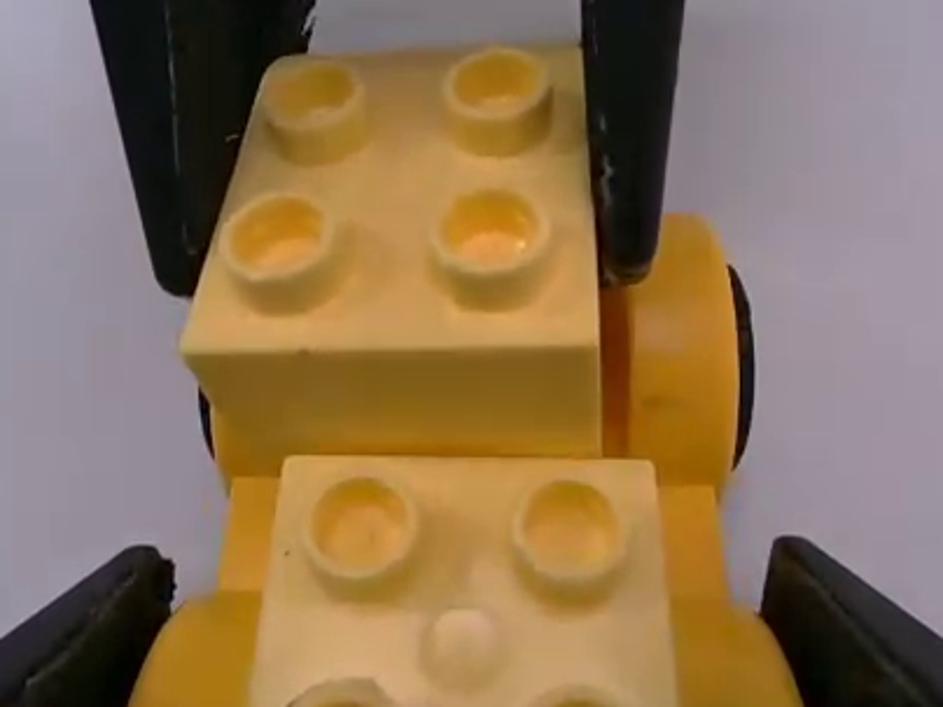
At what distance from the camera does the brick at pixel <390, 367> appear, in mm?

about 72 mm

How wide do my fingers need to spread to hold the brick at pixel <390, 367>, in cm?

about 3.2 cm

